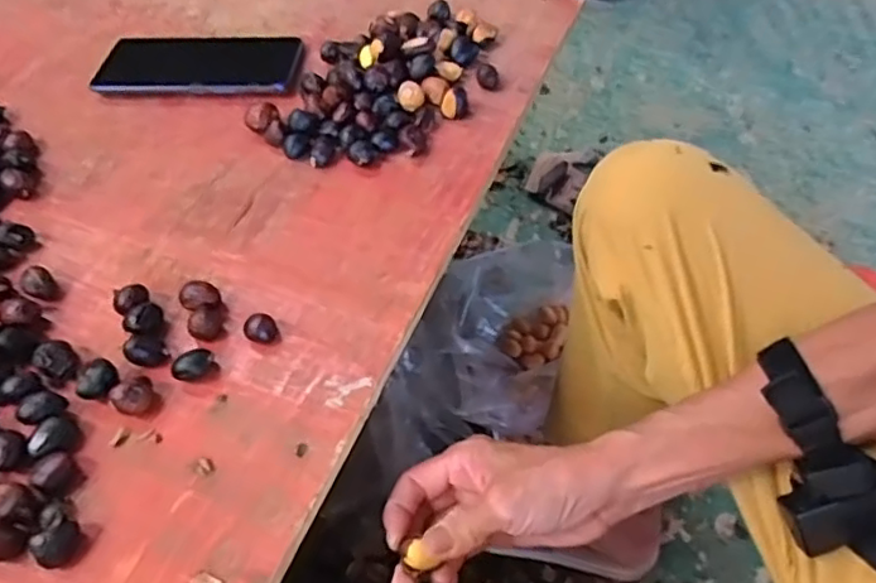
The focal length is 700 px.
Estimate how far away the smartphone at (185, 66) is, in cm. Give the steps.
Edge pixels: (100, 66), (302, 66)
Actual span across the line of sight: about 17.2 cm
Span in the image = 302 - 100 = 202 px
Distance from the camera = focal length * actual span / span in the image = 700 * 17.2 / 202 = 59.6 cm
